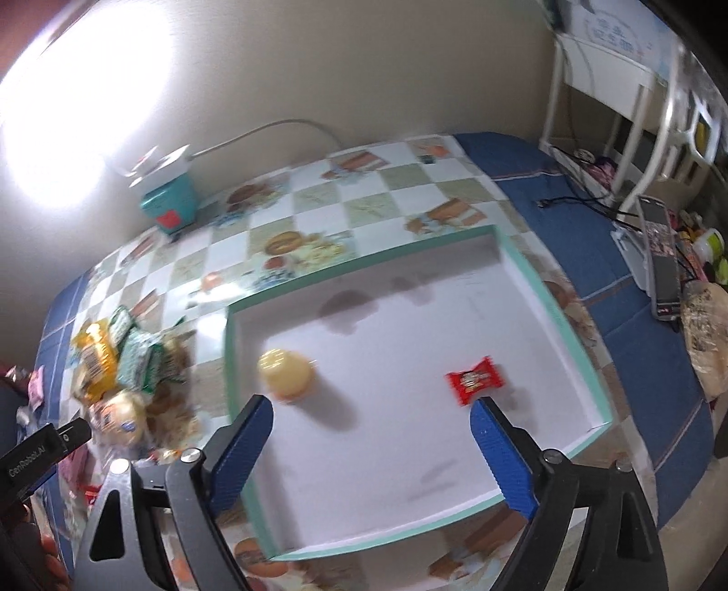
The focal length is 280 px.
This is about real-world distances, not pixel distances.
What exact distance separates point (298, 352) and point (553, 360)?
23.8 centimetres

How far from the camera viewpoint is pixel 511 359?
225mm

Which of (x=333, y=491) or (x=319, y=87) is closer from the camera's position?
(x=333, y=491)

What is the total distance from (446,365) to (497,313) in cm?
7.6

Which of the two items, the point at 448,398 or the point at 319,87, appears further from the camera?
the point at 319,87

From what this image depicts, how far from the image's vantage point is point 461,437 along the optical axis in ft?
0.654

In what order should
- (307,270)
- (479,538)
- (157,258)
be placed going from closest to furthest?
1. (479,538)
2. (307,270)
3. (157,258)

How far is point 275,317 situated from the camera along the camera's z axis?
269mm

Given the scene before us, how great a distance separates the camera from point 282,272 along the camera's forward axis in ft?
0.998

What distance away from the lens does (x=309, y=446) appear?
0.684ft

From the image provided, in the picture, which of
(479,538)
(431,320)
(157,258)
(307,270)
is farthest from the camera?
(157,258)

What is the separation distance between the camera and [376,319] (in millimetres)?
259

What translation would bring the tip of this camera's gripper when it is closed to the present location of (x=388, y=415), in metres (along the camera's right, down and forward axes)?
(0.014, 0.039, 0.086)

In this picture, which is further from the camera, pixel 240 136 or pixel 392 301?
pixel 240 136

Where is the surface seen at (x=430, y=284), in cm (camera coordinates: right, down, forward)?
(6.1, -3.5, 27.1)

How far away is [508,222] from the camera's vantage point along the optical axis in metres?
0.307

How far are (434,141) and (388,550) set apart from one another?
0.550 metres

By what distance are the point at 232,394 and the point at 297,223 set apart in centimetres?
23.2

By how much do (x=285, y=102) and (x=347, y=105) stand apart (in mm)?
103

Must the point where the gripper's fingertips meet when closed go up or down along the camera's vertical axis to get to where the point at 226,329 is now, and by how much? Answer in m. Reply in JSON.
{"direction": "up", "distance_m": 0.028}

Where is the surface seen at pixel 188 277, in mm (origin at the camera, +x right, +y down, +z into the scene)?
(-247, -59, 323)

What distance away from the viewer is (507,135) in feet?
1.440

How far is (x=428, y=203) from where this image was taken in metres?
0.333

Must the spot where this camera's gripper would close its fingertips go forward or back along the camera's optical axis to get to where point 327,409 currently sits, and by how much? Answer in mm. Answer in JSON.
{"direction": "forward", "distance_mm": 93}

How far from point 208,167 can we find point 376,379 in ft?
1.482

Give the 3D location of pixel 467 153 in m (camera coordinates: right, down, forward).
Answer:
(0.168, -0.286, 0.397)

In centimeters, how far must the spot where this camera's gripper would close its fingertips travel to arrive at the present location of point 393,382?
10.2
